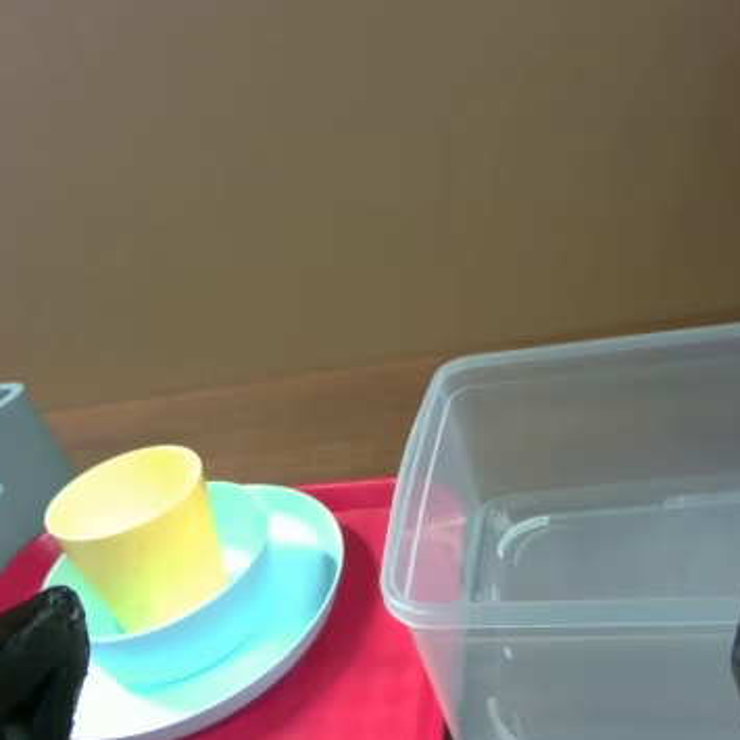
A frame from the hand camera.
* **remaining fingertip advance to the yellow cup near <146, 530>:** 17.2 cm
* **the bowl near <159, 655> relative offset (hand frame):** 11.4 cm left, then 16.9 cm down, then 14.9 cm forward
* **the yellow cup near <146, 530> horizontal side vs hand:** Left
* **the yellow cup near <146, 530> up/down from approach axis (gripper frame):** 11.8 cm down
